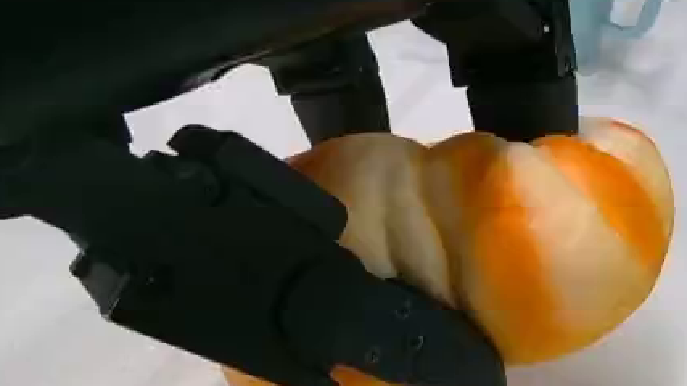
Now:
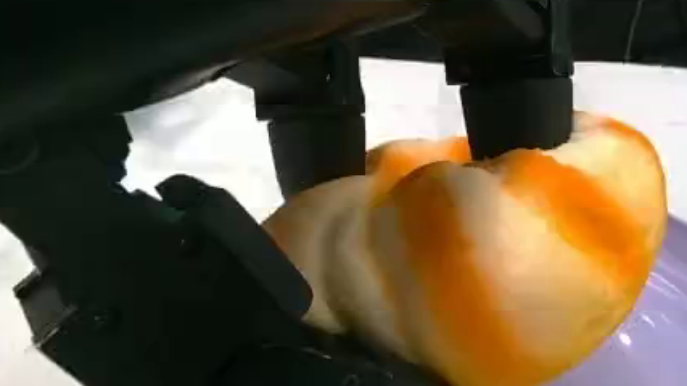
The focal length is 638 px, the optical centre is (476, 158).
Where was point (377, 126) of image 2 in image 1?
out of view
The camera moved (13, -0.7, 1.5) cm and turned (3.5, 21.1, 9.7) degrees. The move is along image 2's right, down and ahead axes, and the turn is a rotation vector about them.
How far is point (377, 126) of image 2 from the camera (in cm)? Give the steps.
Same point in image 1: out of view, so can't triangulate
Depth: about 39.1 cm
